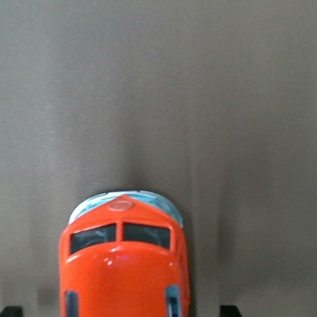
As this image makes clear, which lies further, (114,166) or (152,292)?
(114,166)

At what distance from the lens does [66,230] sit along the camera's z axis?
0.413 feet

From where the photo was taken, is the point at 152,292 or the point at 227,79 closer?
the point at 152,292

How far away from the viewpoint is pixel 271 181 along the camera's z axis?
163mm

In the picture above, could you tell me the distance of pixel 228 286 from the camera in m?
0.164

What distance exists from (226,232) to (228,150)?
3.9 centimetres

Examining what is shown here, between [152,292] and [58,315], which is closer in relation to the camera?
[152,292]

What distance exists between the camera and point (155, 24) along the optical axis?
0.516ft

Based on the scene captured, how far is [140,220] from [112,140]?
5.0 cm

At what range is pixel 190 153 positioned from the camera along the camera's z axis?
160mm

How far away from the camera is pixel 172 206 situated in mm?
153

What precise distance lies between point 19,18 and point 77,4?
2.6cm

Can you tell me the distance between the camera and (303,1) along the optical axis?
0.525 feet

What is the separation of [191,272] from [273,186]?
0.057 metres

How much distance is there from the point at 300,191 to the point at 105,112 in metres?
0.098

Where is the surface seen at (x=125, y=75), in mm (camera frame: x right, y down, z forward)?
(-15, -37, 158)

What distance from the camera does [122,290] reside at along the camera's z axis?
0.110 metres

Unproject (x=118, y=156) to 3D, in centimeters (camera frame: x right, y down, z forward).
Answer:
(-1.8, -0.1, 15.9)

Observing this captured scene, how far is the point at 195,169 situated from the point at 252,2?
7.9 centimetres

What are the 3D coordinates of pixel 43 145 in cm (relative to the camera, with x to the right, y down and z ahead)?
(-5.3, -0.6, 15.7)

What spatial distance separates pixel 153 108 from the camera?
0.159 metres
